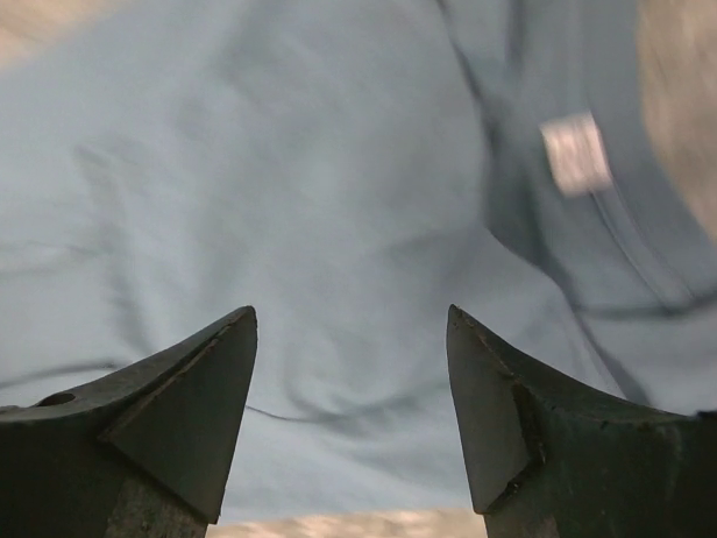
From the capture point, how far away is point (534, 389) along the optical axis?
8.1 cm

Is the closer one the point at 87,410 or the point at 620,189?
the point at 87,410

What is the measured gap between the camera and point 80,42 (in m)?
0.226

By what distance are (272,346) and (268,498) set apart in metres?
0.098

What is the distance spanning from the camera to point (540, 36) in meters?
0.182

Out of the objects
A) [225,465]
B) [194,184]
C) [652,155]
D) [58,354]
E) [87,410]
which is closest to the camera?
[87,410]

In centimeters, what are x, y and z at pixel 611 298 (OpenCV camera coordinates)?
(11.3, 1.3, 20.0)

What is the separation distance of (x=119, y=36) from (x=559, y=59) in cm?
20.4

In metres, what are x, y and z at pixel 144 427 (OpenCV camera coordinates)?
(-0.036, 0.027, 0.077)

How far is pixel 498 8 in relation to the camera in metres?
0.183

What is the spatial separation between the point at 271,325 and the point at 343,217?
0.070 m

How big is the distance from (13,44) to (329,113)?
174 millimetres

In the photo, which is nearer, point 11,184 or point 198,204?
point 198,204

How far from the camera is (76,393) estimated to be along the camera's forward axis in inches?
3.22

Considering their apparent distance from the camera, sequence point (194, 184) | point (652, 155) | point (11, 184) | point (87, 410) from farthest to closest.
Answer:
point (11, 184)
point (194, 184)
point (652, 155)
point (87, 410)

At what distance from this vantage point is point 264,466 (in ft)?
0.868

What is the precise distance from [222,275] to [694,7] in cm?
23.4

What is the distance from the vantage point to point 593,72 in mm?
181

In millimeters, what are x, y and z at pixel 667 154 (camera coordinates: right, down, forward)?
(126, -47, 182)

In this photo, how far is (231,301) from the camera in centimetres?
24.3

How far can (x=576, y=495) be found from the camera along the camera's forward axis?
0.059m

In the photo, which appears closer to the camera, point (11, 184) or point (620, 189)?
point (620, 189)

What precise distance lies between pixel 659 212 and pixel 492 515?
0.155 m
